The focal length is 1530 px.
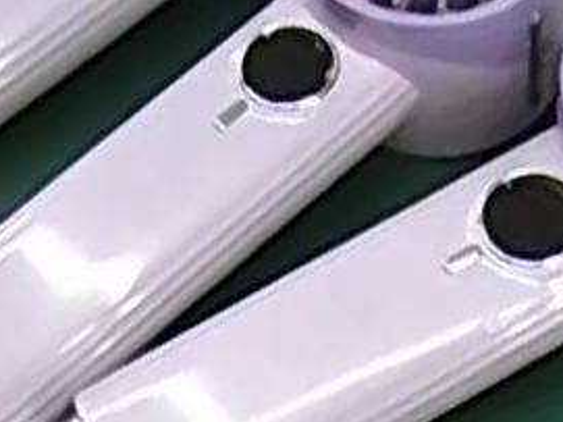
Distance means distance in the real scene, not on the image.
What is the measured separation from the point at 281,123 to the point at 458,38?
0.042 metres

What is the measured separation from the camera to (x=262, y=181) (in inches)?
12.84

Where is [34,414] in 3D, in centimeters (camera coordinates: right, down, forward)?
(-5.1, 4.2, 31.4)

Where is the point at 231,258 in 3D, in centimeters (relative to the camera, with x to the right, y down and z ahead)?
(-1.1, 1.0, 32.9)

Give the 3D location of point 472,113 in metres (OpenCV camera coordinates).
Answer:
(0.044, -0.022, 0.350)

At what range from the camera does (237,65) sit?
33.7 cm

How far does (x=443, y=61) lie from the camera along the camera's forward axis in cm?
33.4

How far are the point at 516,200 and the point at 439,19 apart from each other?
0.043 meters

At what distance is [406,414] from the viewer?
31.0 cm

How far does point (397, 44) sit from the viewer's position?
33.2 centimetres

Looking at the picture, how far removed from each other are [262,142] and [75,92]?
0.068 meters

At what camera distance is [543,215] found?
310 mm

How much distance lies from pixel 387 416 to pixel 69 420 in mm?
65

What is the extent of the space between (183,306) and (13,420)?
1.67 inches

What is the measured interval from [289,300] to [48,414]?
55 millimetres

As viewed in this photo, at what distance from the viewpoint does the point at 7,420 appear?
1.025 ft

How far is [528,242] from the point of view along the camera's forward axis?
30.7 centimetres

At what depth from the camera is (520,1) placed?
0.320 m
